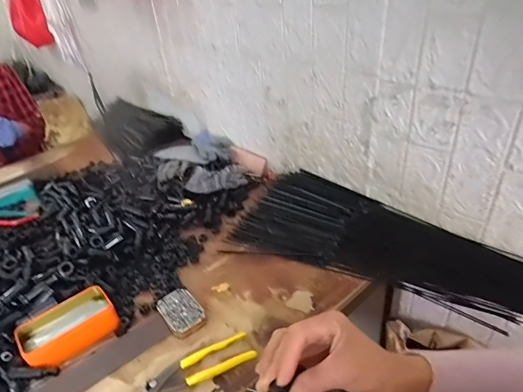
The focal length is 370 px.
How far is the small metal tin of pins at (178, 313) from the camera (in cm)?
63.3
